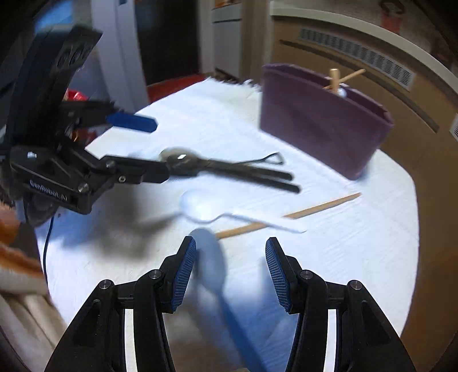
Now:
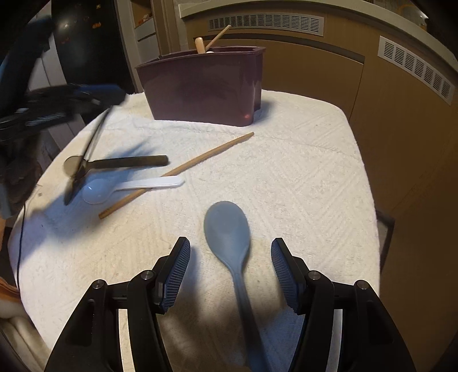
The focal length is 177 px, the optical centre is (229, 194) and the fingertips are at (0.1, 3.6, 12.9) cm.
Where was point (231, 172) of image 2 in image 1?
[343, 231]
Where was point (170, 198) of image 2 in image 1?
[291, 243]
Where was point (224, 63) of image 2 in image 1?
[358, 116]
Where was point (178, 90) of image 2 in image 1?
[298, 115]
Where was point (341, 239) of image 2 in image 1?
[393, 306]
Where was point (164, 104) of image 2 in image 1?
[278, 121]
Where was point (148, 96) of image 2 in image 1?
[265, 105]
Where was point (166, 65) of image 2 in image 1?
[296, 85]
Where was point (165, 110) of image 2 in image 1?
[277, 127]
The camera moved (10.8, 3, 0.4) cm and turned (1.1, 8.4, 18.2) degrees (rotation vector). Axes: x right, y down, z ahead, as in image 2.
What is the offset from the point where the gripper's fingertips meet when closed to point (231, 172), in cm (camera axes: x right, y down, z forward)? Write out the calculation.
Match in image 1: (343, 231)
Lens distortion: too large to triangulate
Depth ≈ 17.9 cm
Right of the camera = (x − centre x) × depth / focal length = (231 − 229) × 17.9 / 177 = 0.2 cm
Down from the camera = (y − centre y) × depth / focal length = (172 − 194) × 17.9 / 177 = -2.2 cm
Offset = (right, down, depth) − fingertips = (0.2, -2.2, 17.9) − (0.1, 3.6, 12.9) = (0.1, -5.8, 5.0) cm
Would the fingertips close on that exact spot? no
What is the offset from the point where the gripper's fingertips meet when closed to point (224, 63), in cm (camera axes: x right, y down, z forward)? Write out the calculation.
Match in image 1: (358, 116)
Lens distortion: too large to triangulate
Depth ≈ 16.0 cm
Right of the camera ≈ -0.6 cm
Down from the camera ≈ -14.8 cm
Offset = (right, down, depth) − fingertips = (-0.6, -14.8, 16.0) − (0.1, 3.6, 12.9) = (-0.7, -18.4, 3.1) cm
Would the fingertips close on that exact spot? no
